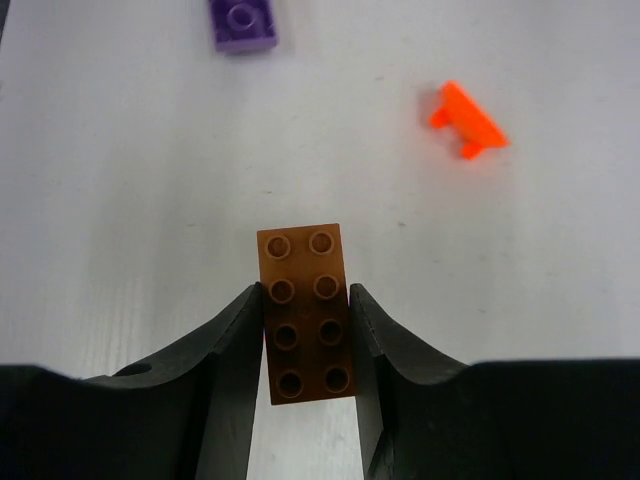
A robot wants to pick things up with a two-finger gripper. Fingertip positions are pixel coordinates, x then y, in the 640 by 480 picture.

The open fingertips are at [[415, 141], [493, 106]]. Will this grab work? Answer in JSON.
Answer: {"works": true}

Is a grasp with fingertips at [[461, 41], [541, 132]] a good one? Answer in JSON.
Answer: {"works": false, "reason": "misses"}

